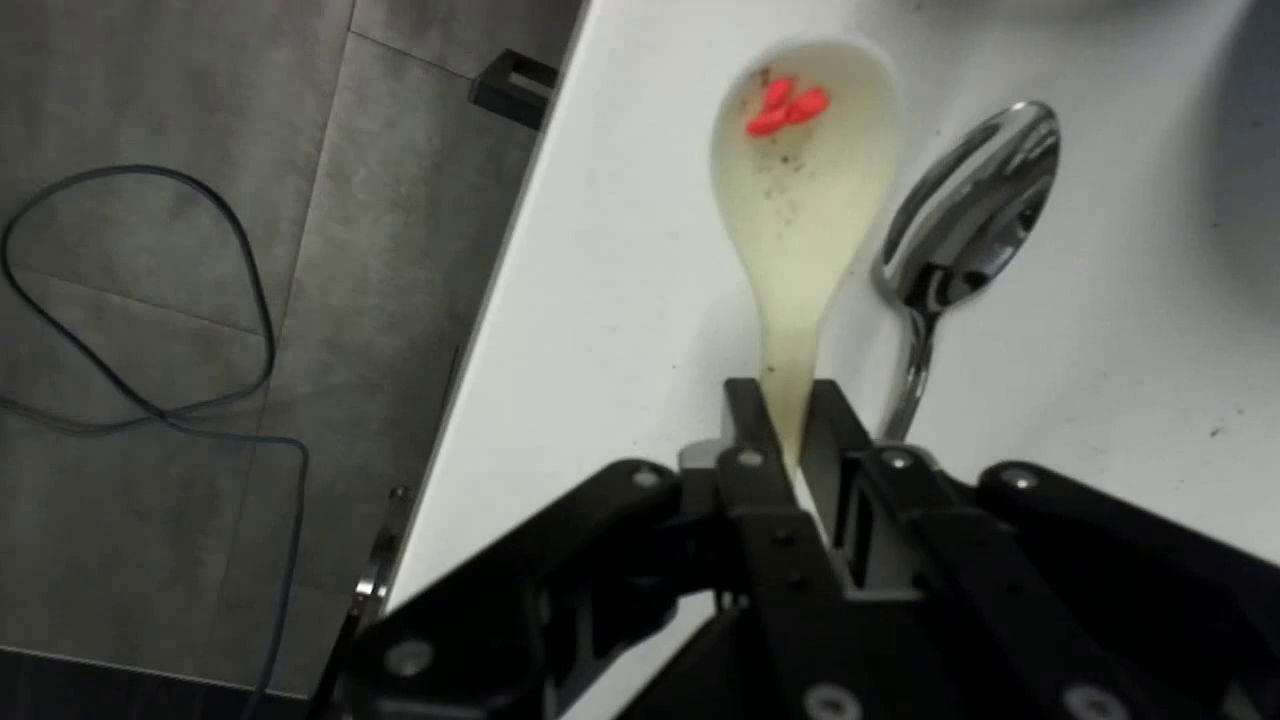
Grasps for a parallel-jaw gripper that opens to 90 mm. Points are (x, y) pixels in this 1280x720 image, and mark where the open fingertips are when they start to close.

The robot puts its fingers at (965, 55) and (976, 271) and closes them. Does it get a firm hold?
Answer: No

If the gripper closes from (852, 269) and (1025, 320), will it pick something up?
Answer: No

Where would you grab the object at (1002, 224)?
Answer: [[885, 153], [1009, 286]]

